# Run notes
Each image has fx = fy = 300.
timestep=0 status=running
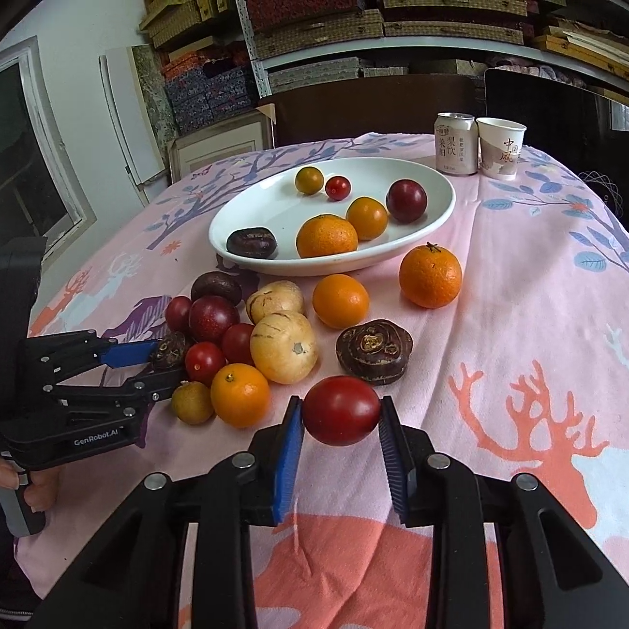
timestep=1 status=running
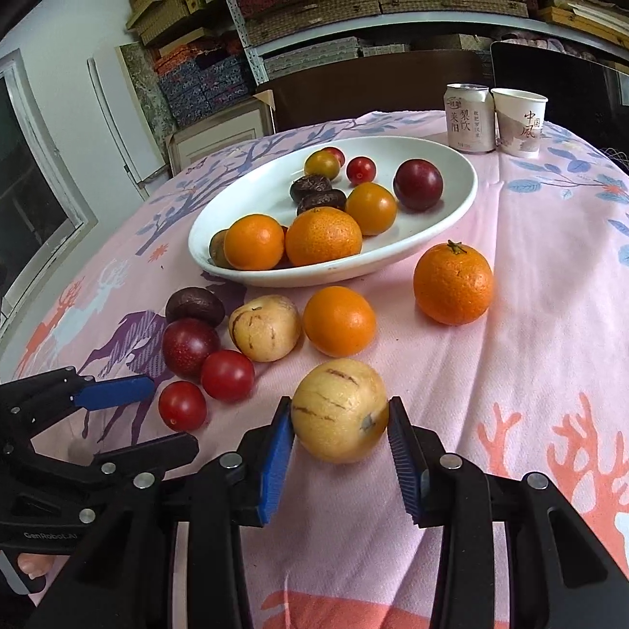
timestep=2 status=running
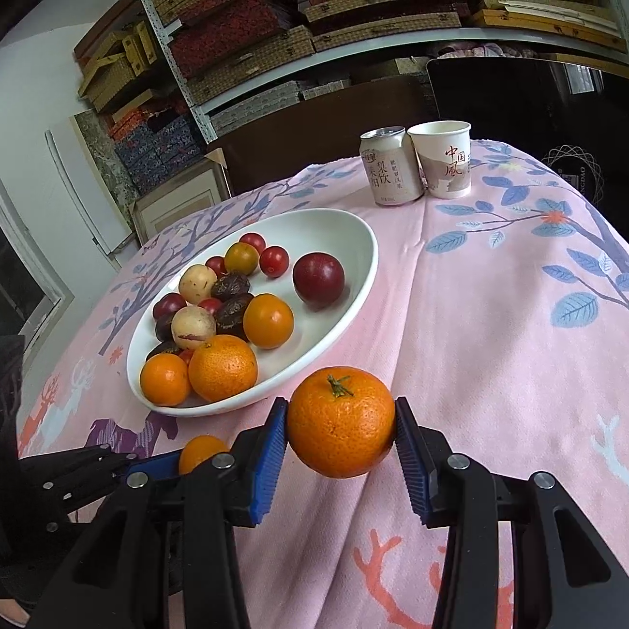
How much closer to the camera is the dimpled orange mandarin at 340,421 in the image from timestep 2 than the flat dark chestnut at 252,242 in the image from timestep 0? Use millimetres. 147 mm
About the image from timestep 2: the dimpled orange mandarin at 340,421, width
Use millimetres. 41 mm
